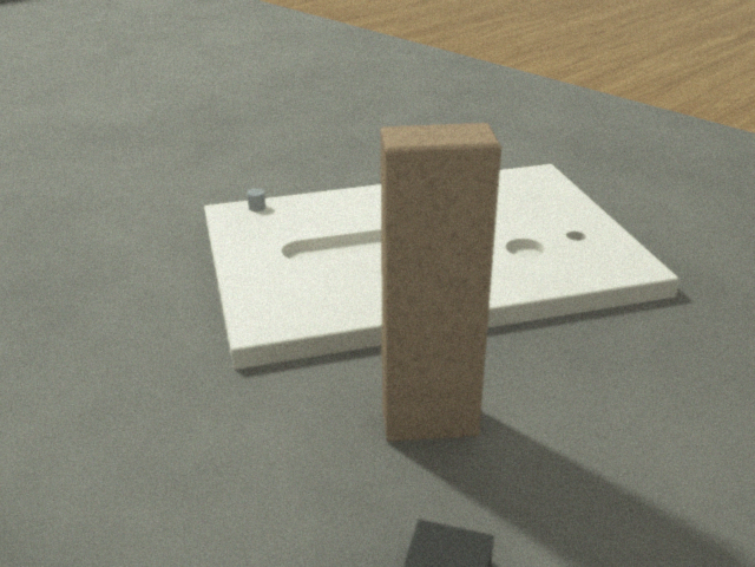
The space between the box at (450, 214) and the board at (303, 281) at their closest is 33 millimetres.
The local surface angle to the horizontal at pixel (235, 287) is 0°.
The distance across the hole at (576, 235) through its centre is 8 millimetres.
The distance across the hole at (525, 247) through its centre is 16 millimetres.
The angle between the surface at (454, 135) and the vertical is 90°.
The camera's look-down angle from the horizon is 32°.
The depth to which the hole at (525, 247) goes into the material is 4 millimetres.
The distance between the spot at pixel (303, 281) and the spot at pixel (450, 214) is 112 millimetres.
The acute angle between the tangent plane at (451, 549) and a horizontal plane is 0°.
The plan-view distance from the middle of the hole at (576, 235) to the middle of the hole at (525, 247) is 24 millimetres.
